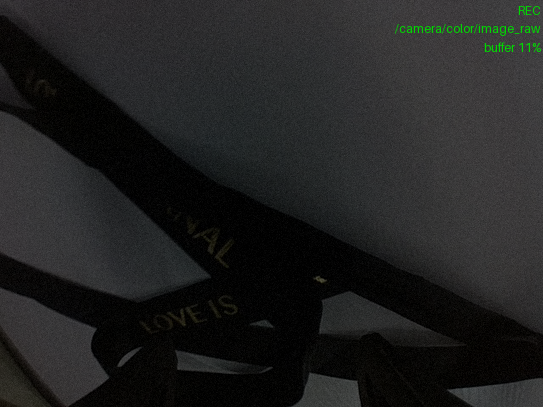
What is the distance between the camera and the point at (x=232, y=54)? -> 8.6 centimeters.
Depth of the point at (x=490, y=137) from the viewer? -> 8.5 centimeters.
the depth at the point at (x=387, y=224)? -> 9.9 centimeters.
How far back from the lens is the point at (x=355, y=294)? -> 10.8 centimeters.
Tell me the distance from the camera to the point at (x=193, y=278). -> 11.1 centimeters.
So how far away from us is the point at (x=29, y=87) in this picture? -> 9.3 centimeters.
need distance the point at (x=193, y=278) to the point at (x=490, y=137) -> 12.8 centimeters.
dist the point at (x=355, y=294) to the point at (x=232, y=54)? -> 9.9 centimeters.
